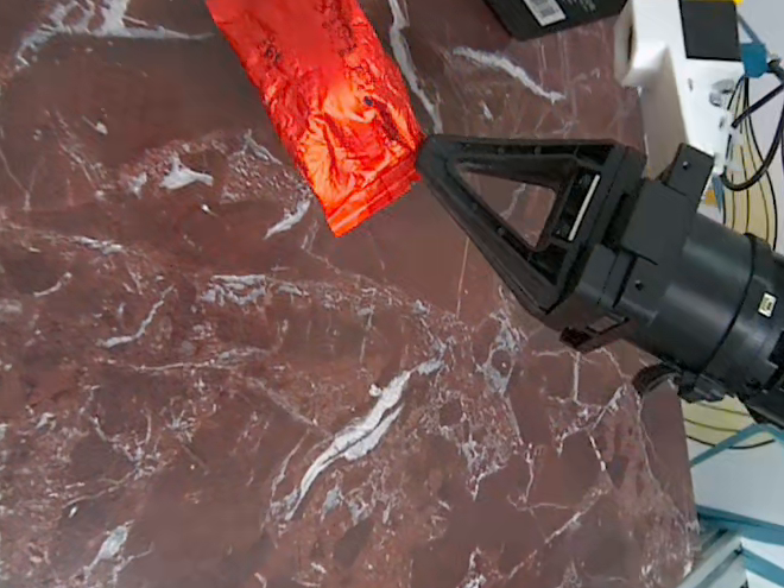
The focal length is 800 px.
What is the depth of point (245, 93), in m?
0.386
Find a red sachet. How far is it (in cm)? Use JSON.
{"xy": [304, 38], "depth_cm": 31.5}
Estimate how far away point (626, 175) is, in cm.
31.1
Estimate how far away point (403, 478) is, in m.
0.428
